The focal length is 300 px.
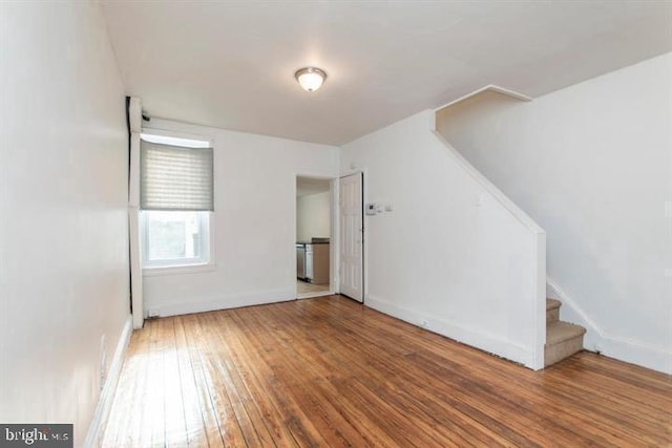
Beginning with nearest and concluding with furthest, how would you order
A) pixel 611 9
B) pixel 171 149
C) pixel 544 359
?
pixel 611 9, pixel 544 359, pixel 171 149

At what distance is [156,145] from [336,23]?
2960 millimetres

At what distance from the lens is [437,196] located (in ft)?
11.5

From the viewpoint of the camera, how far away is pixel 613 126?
2770 millimetres

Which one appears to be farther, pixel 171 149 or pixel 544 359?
pixel 171 149

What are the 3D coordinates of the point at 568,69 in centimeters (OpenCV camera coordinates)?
(209, -139, 270)

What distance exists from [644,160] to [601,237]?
0.75 meters

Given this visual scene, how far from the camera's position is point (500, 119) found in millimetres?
3725

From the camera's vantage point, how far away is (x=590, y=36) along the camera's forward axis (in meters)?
2.22

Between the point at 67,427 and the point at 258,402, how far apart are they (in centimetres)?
110

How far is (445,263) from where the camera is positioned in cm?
341

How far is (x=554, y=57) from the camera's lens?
2.50 meters

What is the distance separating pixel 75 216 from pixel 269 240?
10.9 ft

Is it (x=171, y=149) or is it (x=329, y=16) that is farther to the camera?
(x=171, y=149)

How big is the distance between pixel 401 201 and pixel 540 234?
67.1 inches

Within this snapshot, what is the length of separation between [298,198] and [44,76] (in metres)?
8.16

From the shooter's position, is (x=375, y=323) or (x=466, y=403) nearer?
(x=466, y=403)

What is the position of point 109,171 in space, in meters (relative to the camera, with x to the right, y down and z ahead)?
(-1.72, -0.40, 2.28)

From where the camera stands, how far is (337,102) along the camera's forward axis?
134 inches

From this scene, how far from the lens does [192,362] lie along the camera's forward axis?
266 cm

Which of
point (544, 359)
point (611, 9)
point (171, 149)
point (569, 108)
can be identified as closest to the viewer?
point (611, 9)

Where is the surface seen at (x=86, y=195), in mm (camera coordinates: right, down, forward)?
(-1321, -150, 1594)

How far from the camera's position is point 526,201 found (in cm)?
347
